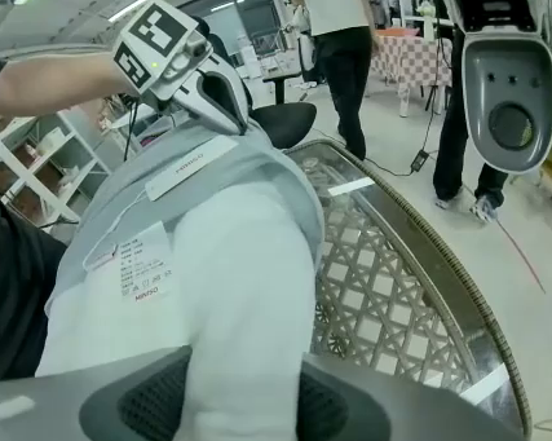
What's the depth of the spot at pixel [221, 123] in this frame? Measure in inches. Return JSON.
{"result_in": 10}
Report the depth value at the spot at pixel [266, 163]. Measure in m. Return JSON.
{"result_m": 0.19}
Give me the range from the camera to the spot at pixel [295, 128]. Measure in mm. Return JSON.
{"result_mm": 997}
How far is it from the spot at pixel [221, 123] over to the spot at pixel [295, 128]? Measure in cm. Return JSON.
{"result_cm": 84}
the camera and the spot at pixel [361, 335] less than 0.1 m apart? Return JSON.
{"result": false}
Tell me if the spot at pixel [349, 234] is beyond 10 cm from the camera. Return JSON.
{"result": true}
